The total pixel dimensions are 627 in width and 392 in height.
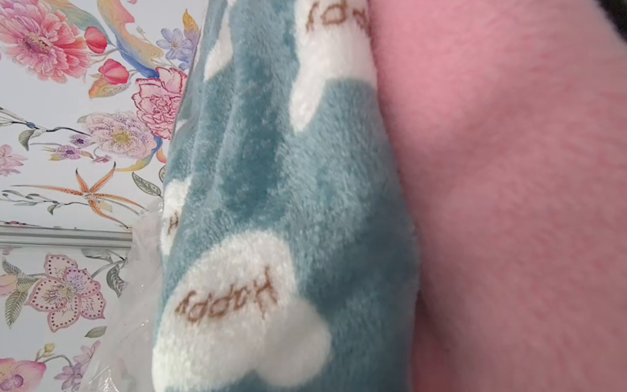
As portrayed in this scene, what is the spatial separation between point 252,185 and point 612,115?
0.343 ft

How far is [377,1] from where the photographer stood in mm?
135

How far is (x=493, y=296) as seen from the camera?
0.286 ft

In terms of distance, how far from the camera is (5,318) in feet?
2.475

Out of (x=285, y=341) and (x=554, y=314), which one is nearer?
(x=554, y=314)

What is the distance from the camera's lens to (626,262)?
0.068 metres

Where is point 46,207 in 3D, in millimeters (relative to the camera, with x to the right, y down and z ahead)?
(-565, 24, 786)

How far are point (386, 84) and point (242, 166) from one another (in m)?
0.059

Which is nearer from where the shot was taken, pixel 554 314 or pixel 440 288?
pixel 554 314

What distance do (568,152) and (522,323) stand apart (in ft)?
0.117

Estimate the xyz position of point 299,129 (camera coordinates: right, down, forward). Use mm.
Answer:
(-5, -21, 131)

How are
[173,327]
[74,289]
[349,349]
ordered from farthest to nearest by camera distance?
[74,289], [173,327], [349,349]

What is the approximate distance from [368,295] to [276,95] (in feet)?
0.262

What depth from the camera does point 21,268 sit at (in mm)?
809

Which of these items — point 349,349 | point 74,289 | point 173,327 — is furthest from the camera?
point 74,289

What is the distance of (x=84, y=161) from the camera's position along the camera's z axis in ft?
2.296

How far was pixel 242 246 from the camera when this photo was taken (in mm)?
129

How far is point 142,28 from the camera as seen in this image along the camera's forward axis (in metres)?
0.516

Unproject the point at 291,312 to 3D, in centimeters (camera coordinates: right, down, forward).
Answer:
(-0.6, 3.2, 10.8)

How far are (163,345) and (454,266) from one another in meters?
0.098

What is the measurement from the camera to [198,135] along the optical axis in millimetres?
189

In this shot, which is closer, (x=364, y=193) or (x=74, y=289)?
(x=364, y=193)

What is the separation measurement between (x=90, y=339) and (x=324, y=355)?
0.904 metres
